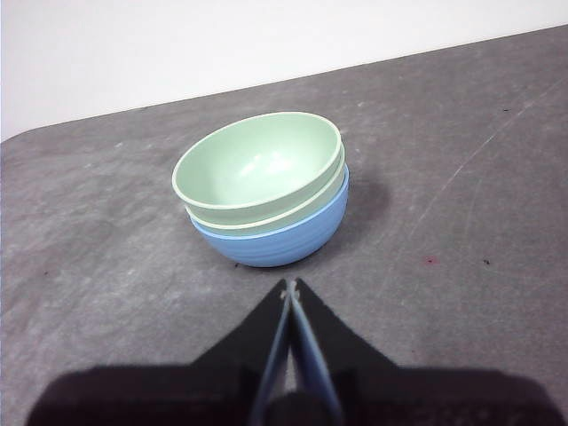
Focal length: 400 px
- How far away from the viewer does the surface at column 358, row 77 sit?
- 67.2 cm
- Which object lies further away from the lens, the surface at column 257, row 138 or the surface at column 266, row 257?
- The surface at column 257, row 138
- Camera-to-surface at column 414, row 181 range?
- 38.1 cm
